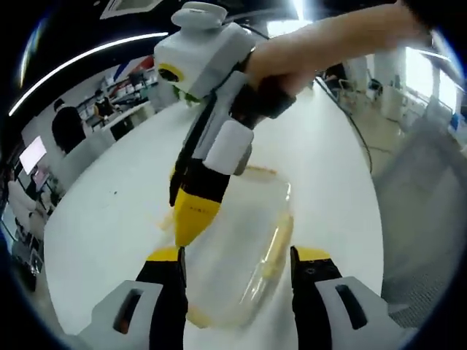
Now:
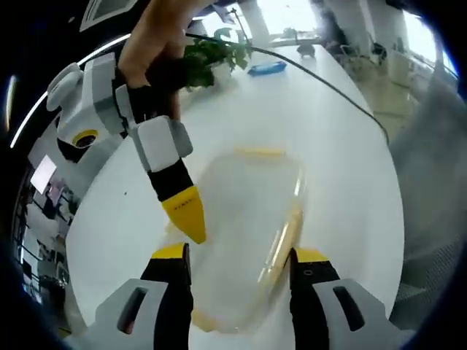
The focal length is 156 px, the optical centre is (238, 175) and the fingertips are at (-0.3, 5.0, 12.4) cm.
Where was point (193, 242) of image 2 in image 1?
[187, 245]
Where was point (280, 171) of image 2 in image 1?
[271, 187]
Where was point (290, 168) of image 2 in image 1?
[280, 185]
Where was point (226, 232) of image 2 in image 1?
[220, 237]
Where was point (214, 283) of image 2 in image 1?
[206, 282]
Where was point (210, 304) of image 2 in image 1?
[201, 303]
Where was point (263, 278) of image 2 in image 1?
[256, 278]
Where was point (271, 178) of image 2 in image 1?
[262, 192]
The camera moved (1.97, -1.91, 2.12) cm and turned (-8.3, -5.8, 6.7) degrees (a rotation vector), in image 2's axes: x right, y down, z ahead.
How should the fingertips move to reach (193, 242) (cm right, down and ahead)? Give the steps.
Same point in image 1: (187, 245)
Lens distortion: too large to triangulate
Estimated depth ≈ 20.9 cm
Right of the camera ≈ -6.7 cm
Down from the camera ≈ 9.9 cm
From the fingertips = (right, down, depth) - fingertips = (-6.7, 9.9, 20.9) - (-0.3, 5.0, 12.4) = (-6.4, 4.9, 8.5) cm
Between the fingers? no
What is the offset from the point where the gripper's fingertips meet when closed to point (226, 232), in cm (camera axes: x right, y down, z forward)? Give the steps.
Same point in image 1: (220, 237)
Lens distortion: small
Without the rotation = (220, 237) rotated by (8.3, 5.8, -6.7) degrees = (242, 213)
Disparity in y = 213 - 232 = -19 px
Pixels from centre = 213 - 175 = 38 px
Depth = (focal length * move down - pixels from centre * move ahead) / disparity = (156 * (-1.91) - 38 * 2.12) / (-19) = (-297.96 - 80.56) / (-19) = -378.52 / (-19) = 19.9 cm
Right of the camera ≈ -1.6 cm
Down from the camera ≈ 7.7 cm
From the fingertips = (right, down, depth) - fingertips = (-1.6, 7.7, 19.9) - (-0.3, 5.0, 12.4) = (-1.3, 2.7, 7.5) cm
Between the fingers? no
